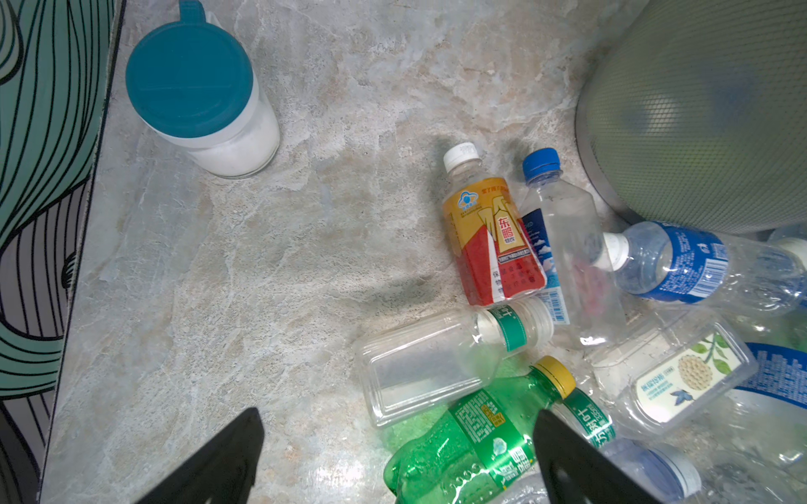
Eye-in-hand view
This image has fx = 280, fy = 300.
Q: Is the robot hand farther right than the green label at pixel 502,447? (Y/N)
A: N.
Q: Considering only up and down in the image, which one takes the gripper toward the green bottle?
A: Down.
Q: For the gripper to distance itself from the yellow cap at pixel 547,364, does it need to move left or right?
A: Left.
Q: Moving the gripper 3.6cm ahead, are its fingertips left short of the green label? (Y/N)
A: Y.
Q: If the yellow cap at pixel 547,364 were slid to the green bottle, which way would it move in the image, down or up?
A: Down.
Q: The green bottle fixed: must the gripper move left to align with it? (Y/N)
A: N.
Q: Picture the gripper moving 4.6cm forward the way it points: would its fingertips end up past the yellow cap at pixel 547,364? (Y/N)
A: N.
